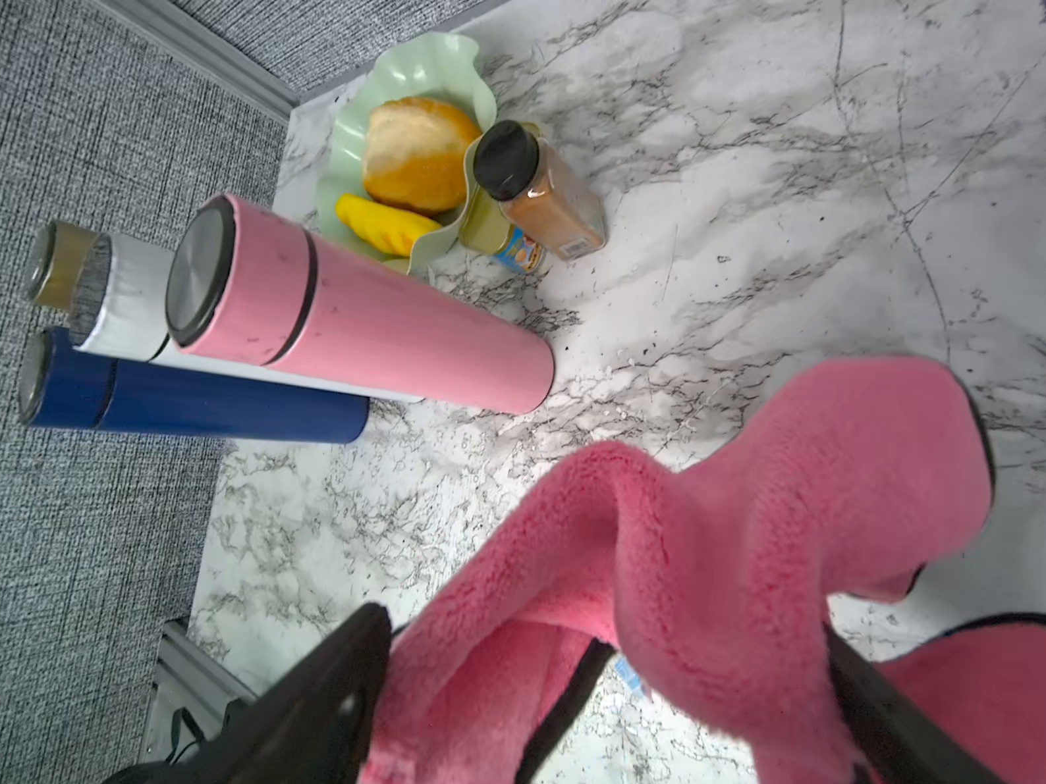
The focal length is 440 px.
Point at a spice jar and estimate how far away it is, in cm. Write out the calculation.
Position in the image: (546, 199)
Edge pixels: (484, 135), (593, 251)
Apparent size = √((593 - 484)² + (251 - 135)²) = 159 px
Real size ≈ 10.7 cm
Distance = focal length · real size / apparent size = 440 · 10.7 / 159 = 29.6 cm
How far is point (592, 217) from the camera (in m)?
0.33
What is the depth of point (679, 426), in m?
0.30
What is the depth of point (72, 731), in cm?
53.8
